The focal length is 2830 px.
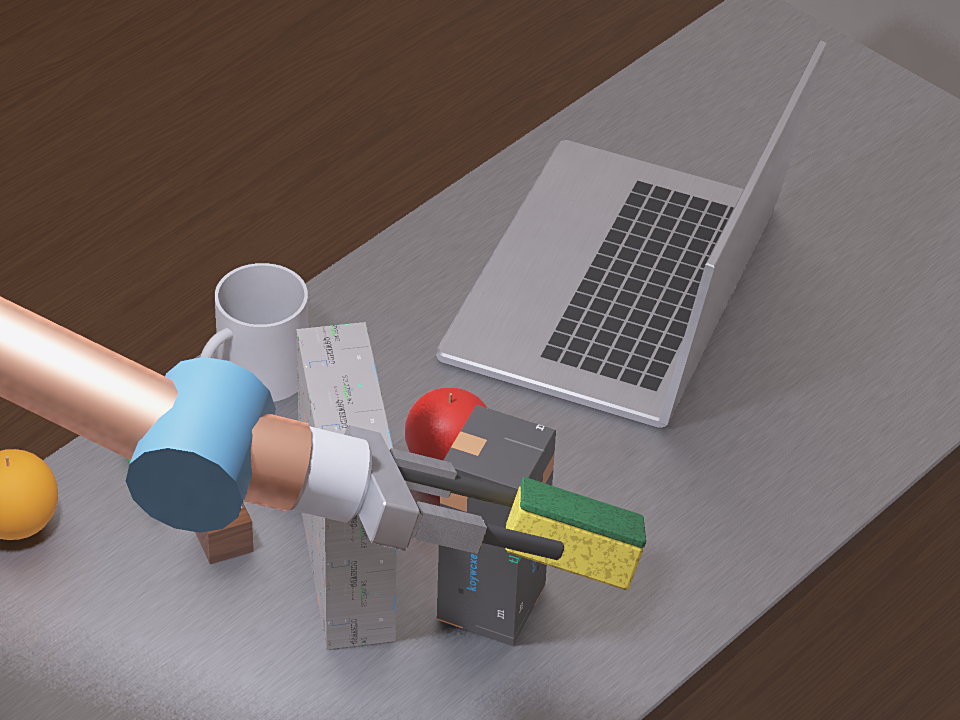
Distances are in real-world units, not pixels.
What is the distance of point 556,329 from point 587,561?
57.5 cm

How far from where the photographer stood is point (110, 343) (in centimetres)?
367.8

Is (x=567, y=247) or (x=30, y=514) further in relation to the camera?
(x=567, y=247)

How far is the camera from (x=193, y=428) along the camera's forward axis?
1.936 metres

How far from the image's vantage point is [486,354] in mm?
2562

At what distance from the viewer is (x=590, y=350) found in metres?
2.569

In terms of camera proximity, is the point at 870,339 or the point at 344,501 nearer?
the point at 344,501

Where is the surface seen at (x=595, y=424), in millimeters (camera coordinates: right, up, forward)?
(103, -57, 2521)

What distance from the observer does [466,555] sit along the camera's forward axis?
7.491ft

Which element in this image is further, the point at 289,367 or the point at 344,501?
the point at 289,367

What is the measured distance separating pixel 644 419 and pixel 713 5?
1.814m

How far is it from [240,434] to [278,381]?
0.561 metres

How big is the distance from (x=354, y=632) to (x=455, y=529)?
0.369 meters

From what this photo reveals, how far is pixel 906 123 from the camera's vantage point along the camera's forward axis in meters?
2.830

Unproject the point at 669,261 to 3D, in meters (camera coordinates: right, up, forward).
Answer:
(0.178, 0.092, 2.656)

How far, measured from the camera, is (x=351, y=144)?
13.036 ft

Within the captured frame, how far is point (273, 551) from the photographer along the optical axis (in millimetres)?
2403

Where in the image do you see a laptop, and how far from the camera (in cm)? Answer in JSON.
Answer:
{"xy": [619, 274], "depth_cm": 264.3}

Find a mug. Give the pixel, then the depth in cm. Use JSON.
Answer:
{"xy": [261, 324], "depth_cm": 256.8}
